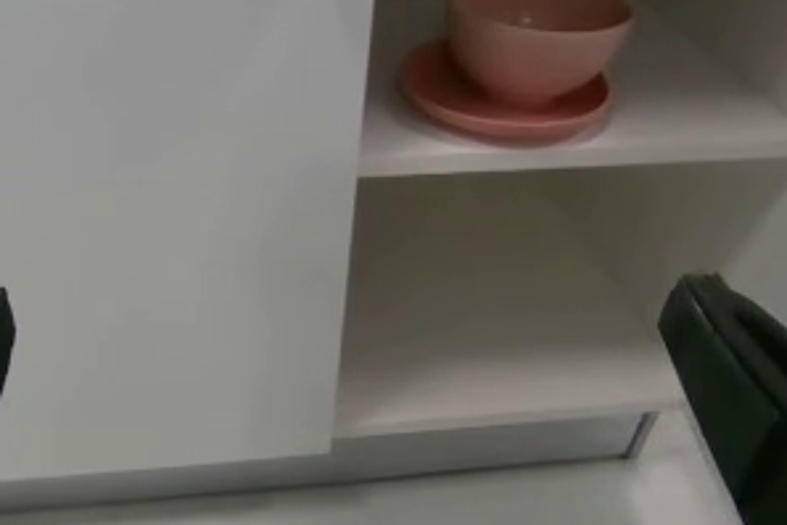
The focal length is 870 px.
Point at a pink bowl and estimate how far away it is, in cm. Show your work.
Pixel: (524, 59)
Endpoints: (450, 39), (624, 39)
Apparent span = 624 − 450 = 174 px
Physical span ≈ 13.1 cm
Depth = focal length × physical span ÷ apparent span = 870 × 13.1 ÷ 174 = 65.5 cm
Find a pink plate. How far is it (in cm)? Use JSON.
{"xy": [439, 91], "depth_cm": 69.5}
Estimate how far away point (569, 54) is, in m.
0.65
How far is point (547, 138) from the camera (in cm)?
66.8
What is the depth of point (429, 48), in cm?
73.2
